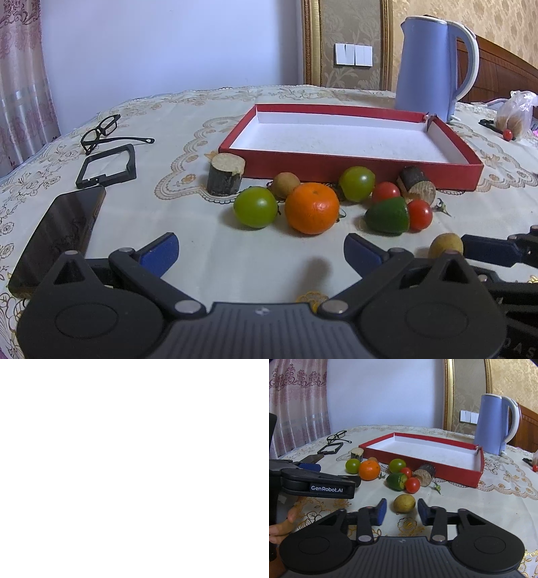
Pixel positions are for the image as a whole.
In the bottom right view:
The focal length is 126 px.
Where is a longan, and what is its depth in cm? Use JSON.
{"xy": [404, 503], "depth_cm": 16.3}
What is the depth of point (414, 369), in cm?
81.0
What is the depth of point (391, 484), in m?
0.21
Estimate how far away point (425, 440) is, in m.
0.42
